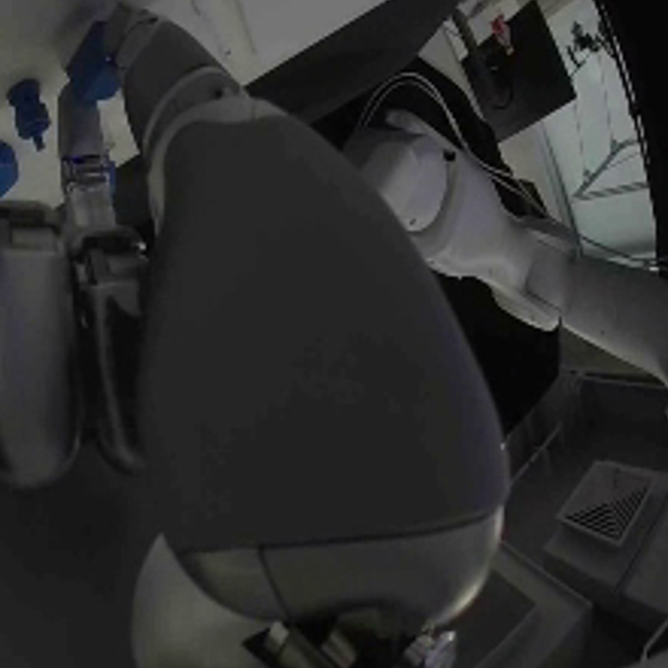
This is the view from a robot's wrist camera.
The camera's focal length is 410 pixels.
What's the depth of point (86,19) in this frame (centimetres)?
9.6 cm

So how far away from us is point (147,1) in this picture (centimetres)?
10.2 cm

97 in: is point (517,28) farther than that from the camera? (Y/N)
N

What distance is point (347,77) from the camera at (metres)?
0.447 m

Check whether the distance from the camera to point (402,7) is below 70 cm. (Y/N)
Y

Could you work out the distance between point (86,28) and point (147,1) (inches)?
0.9 in

